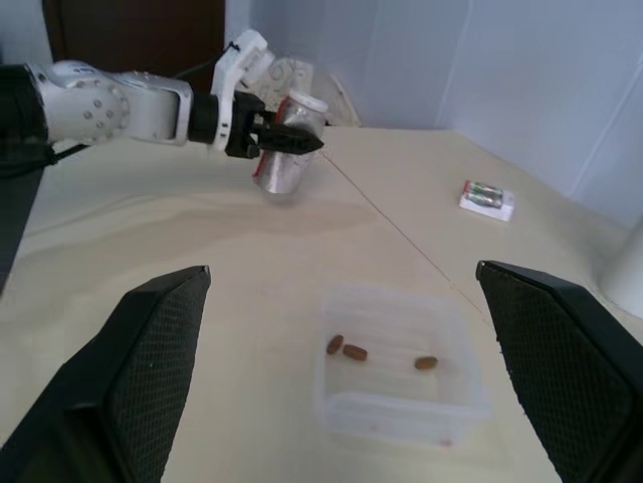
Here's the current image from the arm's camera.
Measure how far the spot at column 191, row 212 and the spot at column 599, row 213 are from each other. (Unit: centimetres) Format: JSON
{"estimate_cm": 64.2}
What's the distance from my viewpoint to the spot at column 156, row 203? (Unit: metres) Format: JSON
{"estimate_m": 0.449}
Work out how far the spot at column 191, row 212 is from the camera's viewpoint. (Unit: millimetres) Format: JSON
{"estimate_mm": 444}
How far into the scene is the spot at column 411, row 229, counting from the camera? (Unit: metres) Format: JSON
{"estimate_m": 0.502}
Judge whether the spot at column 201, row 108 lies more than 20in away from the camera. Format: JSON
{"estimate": false}
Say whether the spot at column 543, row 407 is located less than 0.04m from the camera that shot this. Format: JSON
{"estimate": false}
